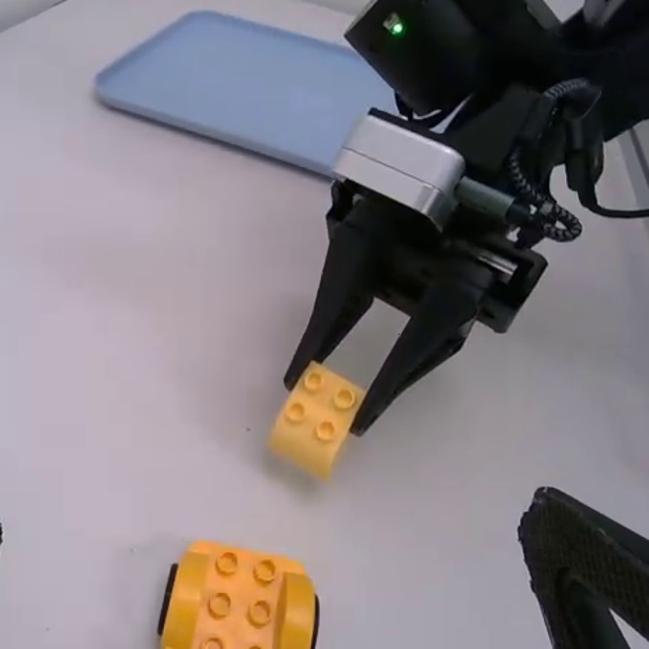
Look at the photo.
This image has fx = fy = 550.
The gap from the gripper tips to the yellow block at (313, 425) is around 0.151 m.
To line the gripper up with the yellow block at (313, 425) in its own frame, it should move 0.026 m to the right and 0.077 m down.
